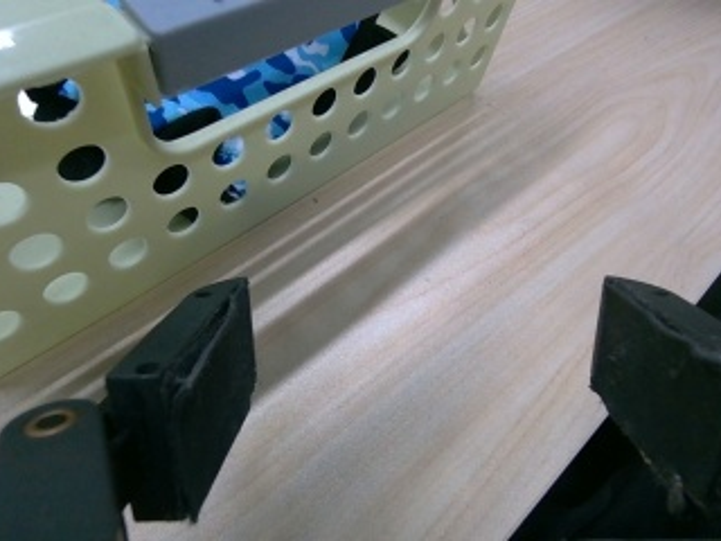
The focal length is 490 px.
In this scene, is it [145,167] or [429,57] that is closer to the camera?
[145,167]

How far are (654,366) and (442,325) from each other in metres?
0.069

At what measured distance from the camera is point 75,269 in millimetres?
111

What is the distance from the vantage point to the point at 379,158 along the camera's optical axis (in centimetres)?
17.4

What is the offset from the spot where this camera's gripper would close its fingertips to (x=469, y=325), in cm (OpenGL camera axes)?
(1.7, -0.9, -3.0)

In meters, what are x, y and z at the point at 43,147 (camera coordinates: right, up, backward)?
(-0.054, 0.021, -0.086)

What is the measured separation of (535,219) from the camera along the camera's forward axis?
16.8 centimetres

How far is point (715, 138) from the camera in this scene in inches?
8.09

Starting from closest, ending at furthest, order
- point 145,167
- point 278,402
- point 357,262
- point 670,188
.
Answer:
point 145,167, point 278,402, point 357,262, point 670,188

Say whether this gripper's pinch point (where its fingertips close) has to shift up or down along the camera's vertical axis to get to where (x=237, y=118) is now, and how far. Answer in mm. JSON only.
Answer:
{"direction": "up", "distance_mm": 42}

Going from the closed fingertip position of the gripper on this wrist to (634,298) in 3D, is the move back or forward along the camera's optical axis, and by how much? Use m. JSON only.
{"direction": "back", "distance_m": 0.029}

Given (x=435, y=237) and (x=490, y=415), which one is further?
(x=435, y=237)

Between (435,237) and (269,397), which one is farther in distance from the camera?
(435,237)

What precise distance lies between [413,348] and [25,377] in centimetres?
9.7

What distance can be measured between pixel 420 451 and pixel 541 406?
3.7 cm

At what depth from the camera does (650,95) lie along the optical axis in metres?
0.217

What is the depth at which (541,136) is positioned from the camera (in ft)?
0.629

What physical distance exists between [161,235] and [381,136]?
8.0 centimetres

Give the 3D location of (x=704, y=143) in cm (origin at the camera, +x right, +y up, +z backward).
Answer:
(14.9, 5.5, -20.3)

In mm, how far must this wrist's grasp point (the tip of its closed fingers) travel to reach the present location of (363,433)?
38

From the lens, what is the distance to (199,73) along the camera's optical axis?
0.082 metres

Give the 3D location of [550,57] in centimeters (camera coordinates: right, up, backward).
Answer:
(8.9, 9.9, -22.3)

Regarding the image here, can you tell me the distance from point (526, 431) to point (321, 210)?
0.089 meters

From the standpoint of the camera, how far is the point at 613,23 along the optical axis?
24.8cm

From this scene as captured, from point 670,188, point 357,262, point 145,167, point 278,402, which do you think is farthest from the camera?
point 670,188

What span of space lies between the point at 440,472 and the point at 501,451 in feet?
0.057

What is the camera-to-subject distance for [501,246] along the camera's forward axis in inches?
6.28
